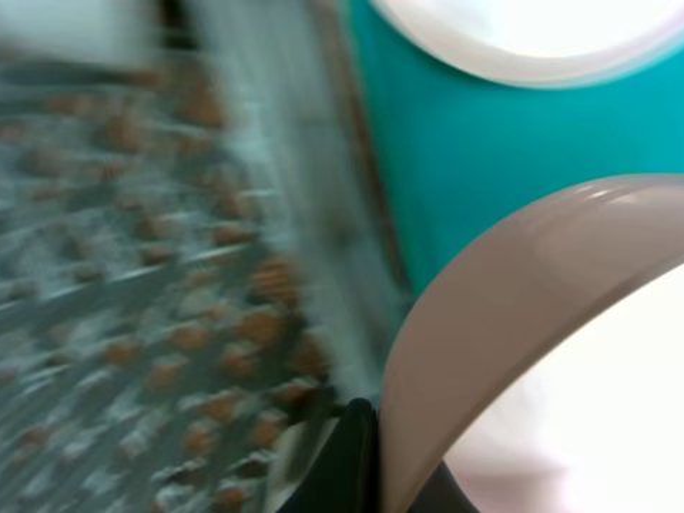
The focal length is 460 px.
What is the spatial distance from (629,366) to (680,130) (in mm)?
168

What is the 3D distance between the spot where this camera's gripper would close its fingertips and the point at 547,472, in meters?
0.06

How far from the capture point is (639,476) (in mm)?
116

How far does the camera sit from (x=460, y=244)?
0.26 metres

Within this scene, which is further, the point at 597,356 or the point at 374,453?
the point at 597,356

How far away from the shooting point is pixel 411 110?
0.24 metres

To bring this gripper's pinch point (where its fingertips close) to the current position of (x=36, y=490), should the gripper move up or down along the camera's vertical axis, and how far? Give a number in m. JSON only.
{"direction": "down", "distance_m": 0.148}

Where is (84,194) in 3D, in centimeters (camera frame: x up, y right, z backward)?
(3.7, -15.3, -28.9)

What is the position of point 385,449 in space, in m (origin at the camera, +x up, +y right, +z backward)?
(-0.031, 0.007, -0.074)

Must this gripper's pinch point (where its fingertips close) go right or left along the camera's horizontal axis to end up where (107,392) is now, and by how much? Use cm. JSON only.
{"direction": "left", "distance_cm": 16.8}

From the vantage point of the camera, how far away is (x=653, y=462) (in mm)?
114

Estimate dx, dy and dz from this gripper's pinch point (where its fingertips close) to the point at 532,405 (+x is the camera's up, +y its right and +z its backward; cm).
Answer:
(-0.6, 4.4, -2.5)

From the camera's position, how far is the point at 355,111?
0.22m

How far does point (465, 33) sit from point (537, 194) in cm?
9.0

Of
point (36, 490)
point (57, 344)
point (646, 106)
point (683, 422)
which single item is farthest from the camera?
point (36, 490)

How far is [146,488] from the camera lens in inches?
13.89

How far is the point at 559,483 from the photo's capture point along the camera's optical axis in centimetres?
12.3

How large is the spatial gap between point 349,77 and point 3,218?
0.780 ft

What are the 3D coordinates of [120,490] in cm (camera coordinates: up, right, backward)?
(-17.6, -16.5, -35.7)

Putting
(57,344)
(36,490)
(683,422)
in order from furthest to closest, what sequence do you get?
(36,490), (57,344), (683,422)

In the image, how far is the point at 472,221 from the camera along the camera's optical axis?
25.4 centimetres

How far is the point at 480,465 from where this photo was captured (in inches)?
4.79

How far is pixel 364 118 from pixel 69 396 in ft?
0.92

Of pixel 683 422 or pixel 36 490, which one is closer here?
pixel 683 422

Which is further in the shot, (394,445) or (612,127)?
(612,127)

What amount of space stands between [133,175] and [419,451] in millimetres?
261

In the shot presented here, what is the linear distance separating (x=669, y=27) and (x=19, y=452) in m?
0.49
